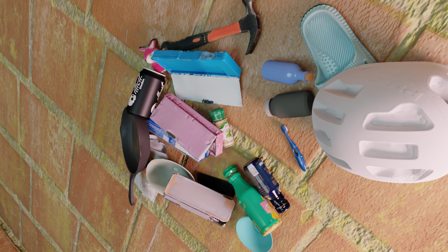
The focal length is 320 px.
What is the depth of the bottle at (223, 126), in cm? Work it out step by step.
Edge pixels: (215, 109), (229, 146)
Real size ≈ 11.3 cm
Size in pixels = √((229 - 215)² + (146 - 109)²) = 40 px
Depth = focal length · real size / size in pixels = 320 · 11.3 / 40 = 90.4 cm
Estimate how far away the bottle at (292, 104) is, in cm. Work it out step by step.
Edge pixels: (264, 106), (313, 101)
Real size ≈ 11.6 cm
Size in pixels = √((313 - 264)² + (106 - 101)²) = 49 px
Depth = focal length · real size / size in pixels = 320 · 11.6 / 49 = 75.8 cm
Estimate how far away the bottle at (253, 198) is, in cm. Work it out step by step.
Edge pixels: (227, 167), (274, 229)
Real size ≈ 21.7 cm
Size in pixels = √((274 - 227)² + (229 - 167)²) = 78 px
Depth = focal length · real size / size in pixels = 320 · 21.7 / 78 = 89.0 cm
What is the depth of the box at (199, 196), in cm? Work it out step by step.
Edge pixels: (167, 184), (231, 214)
Real size ≈ 21.9 cm
Size in pixels = √((231 - 167)² + (214 - 184)²) = 71 px
Depth = focal length · real size / size in pixels = 320 · 21.9 / 71 = 98.7 cm
